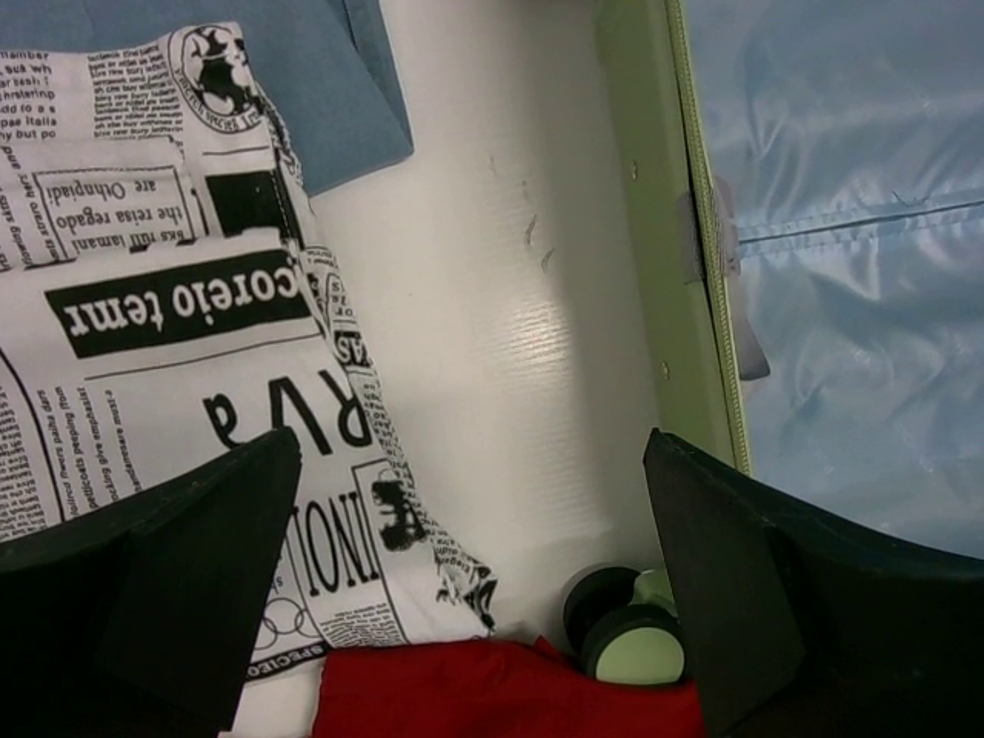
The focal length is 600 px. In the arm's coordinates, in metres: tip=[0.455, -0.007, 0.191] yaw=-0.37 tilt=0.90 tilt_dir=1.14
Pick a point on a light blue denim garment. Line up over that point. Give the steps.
Light blue denim garment: pixel (319, 53)
Where the gripper would land: (457, 412)
Offset right in the image: about -0.066 m
Offset up in the image: about 0.172 m
Image right, in the arm's axes = (cos(yaw), sin(yaw)) = (cos(-0.37), sin(-0.37)) = (0.932, -0.362)
Image up, in the arm's axes = (-sin(yaw), cos(yaw)) = (0.362, 0.932)
Move = offset right * image right + offset up * image up = -0.066 * (0.932, -0.362) + 0.172 * (0.362, 0.932) = (0.001, 0.184) m
New position = tip + move = (0.455, -0.007) + (0.001, 0.184) = (0.456, 0.177) m
Length of the move = sqrt(0.001^2 + 0.184^2) = 0.184 m
Lined up already (within 0.02 m)? 0.184 >= 0.02, so no
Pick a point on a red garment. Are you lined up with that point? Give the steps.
Red garment: pixel (472, 688)
Where the gripper would land: (457, 412)
Offset right in the image: about 0.006 m
Offset up in the image: about -0.137 m
Image right, in the arm's axes = (cos(yaw), sin(yaw)) = (cos(-0.37), sin(-0.37)) = (0.932, -0.362)
Image up, in the arm's axes = (-sin(yaw), cos(yaw)) = (0.362, 0.932)
Move = offset right * image right + offset up * image up = 0.006 * (0.932, -0.362) + (-0.137) * (0.362, 0.932) = (-0.044, -0.130) m
New position = tip + move = (0.455, -0.007) + (-0.044, -0.130) = (0.411, -0.137) m
Length of the move = sqrt((-0.044)^2 + (-0.130)^2) = 0.137 m
Lined up (within 0.02 m)? 0.137 >= 0.02, so no
